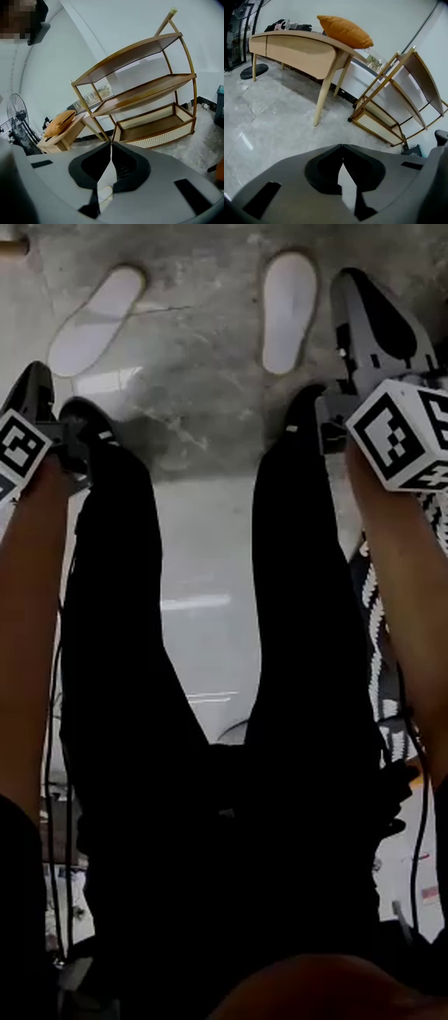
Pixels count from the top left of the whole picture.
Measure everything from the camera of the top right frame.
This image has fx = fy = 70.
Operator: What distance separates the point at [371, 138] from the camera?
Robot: That's 57.0 cm.
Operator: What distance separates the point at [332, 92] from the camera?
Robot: That's 78.0 cm.
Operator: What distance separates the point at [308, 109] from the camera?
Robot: That's 50.7 cm.
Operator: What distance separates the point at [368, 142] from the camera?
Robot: That's 52.9 cm.
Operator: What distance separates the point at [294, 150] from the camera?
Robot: That's 30.3 cm.
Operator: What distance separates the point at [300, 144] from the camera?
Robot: That's 33.7 cm.
